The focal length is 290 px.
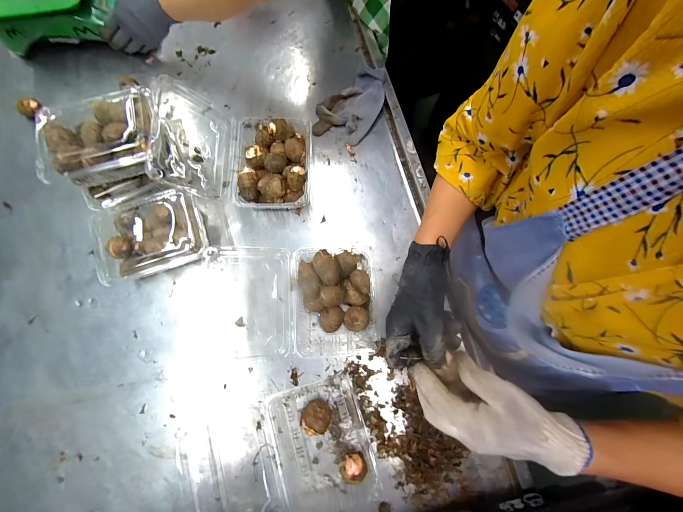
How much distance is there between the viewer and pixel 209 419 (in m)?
0.464

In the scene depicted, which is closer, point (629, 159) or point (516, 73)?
point (629, 159)

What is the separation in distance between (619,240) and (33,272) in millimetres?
806

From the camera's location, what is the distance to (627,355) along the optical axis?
0.230 metres

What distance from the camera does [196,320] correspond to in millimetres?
504

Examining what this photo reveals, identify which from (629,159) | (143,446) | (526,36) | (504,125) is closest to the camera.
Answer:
(629,159)

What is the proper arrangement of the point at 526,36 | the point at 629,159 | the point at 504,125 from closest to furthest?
1. the point at 629,159
2. the point at 526,36
3. the point at 504,125

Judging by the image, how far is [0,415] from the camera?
1.508ft

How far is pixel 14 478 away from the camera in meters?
0.438

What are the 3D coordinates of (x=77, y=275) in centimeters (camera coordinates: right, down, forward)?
(-47.1, 3.5, 52.0)

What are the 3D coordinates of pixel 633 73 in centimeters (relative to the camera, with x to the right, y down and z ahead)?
(16.7, -10.5, 16.8)

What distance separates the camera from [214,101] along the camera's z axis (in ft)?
2.013

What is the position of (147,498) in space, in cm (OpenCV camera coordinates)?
(-28.9, 36.0, 43.4)

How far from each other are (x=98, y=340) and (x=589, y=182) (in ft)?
2.246

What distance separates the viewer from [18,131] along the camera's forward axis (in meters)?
0.587

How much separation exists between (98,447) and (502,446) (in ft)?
1.876

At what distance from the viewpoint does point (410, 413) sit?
464 mm

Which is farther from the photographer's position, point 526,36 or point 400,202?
point 400,202

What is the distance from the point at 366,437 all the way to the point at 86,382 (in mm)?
465

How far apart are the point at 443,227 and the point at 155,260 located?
0.431m

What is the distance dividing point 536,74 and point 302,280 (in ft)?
1.174

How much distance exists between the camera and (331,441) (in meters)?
0.461

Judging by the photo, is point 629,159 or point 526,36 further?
point 526,36
